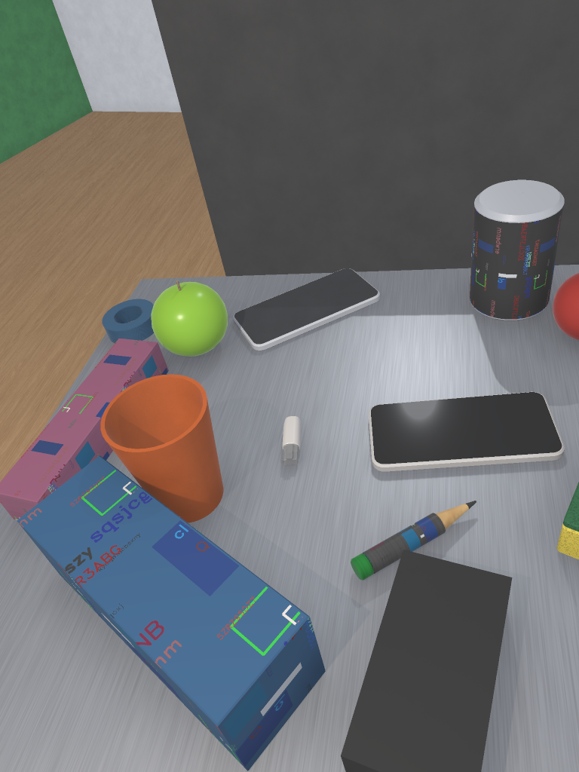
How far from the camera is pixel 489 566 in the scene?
1.290 ft

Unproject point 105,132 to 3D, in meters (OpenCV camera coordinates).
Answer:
(-1.051, -1.452, 3.433)

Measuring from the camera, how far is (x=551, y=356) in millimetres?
528

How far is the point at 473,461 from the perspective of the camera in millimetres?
450

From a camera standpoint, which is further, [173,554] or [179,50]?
[179,50]

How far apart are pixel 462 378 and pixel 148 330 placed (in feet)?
1.086

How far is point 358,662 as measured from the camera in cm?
36.2

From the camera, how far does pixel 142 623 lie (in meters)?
0.326

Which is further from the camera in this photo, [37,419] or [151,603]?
[37,419]

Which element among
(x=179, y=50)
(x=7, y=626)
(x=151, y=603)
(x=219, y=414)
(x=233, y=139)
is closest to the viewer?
(x=151, y=603)

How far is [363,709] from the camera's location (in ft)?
1.010

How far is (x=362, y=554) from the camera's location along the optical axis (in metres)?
0.399

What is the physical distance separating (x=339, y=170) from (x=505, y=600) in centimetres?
71.2

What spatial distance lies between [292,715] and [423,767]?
3.45 inches

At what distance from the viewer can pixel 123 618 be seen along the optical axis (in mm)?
330

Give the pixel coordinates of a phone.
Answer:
[304, 308]

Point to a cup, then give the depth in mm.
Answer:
[173,462], 401 mm

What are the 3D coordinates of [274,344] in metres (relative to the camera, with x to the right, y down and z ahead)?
(-0.015, -0.042, 0.599)

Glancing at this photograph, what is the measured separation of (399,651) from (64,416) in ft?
1.107
